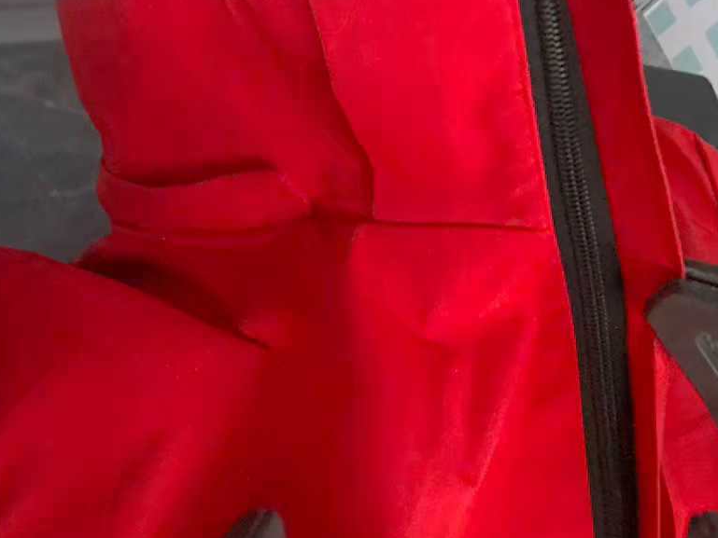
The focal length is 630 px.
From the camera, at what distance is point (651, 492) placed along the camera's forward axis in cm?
16.3

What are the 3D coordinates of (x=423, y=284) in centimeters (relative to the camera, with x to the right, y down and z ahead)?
(2.3, 0.4, 21.2)

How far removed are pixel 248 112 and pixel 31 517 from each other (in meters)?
0.131

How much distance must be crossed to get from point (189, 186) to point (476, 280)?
11.8 cm

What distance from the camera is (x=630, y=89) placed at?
0.148 m

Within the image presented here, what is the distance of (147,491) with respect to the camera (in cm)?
20.0

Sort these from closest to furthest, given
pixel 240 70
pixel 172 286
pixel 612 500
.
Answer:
pixel 612 500
pixel 240 70
pixel 172 286

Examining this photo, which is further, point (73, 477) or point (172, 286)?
point (172, 286)

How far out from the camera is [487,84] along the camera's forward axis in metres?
0.173

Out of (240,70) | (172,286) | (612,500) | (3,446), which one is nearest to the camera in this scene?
(612,500)

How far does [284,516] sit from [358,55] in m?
0.131

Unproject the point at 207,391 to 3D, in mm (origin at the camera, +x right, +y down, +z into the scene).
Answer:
(-46, 36, 221)

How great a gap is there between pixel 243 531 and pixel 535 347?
0.412 ft

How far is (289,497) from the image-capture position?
20.2cm

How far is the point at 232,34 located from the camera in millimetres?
222

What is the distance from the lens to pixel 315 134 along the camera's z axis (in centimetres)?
23.2

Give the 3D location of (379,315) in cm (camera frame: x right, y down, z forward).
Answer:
(0.9, 1.4, 21.8)

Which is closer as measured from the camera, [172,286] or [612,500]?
[612,500]

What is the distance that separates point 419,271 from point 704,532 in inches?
5.43

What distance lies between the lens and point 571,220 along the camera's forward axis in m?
0.159

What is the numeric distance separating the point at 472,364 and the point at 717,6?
0.581m

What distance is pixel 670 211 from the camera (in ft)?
0.485

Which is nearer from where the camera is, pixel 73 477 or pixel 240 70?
pixel 73 477
